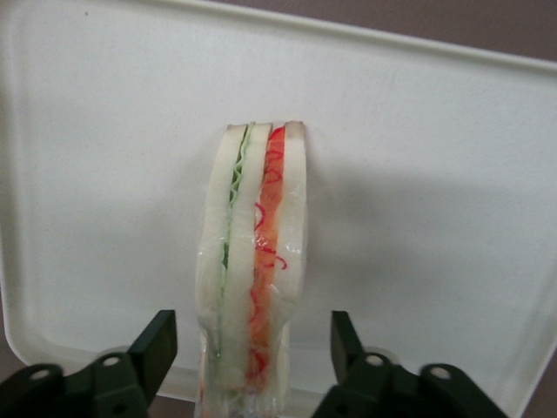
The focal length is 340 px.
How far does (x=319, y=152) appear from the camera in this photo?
0.668 ft

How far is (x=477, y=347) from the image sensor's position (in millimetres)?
236

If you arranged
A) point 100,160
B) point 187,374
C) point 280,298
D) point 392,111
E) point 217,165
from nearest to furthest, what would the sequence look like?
point 280,298 → point 217,165 → point 392,111 → point 100,160 → point 187,374

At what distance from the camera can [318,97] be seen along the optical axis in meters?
0.195

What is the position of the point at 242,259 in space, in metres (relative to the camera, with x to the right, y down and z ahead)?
(-0.017, 0.020, 0.145)

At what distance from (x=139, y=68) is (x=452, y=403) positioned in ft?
0.706

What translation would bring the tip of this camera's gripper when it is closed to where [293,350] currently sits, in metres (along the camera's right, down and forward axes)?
(0.022, 0.048, 0.084)

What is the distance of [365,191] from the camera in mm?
209

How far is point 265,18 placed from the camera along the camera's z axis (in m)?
0.184

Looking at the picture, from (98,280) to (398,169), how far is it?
21.8cm

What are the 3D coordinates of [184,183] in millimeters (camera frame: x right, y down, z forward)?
(-62, -19, 215)

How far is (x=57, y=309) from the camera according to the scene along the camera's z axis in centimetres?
25.0

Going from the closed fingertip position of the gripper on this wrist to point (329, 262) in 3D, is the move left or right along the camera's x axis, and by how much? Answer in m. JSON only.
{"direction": "right", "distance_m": 0.044}

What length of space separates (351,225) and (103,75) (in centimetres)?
17.6

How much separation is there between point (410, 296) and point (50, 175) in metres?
0.252

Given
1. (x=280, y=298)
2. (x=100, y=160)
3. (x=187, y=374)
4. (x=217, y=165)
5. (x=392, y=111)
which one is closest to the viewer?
(x=280, y=298)

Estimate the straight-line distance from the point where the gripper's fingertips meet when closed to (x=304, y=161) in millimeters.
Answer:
83

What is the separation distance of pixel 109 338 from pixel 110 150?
0.143 meters

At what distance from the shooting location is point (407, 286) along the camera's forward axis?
0.740 ft

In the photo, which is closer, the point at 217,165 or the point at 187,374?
the point at 217,165

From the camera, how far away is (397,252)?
8.62 inches

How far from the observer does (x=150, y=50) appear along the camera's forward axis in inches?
7.60

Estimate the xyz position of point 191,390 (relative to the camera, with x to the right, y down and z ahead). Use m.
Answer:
(-0.069, 0.138, 0.262)

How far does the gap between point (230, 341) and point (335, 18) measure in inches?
6.85

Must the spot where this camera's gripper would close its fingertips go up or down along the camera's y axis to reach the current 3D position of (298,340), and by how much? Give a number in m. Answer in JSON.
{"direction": "down", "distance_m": 0.039}

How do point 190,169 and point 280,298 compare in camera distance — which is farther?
point 190,169
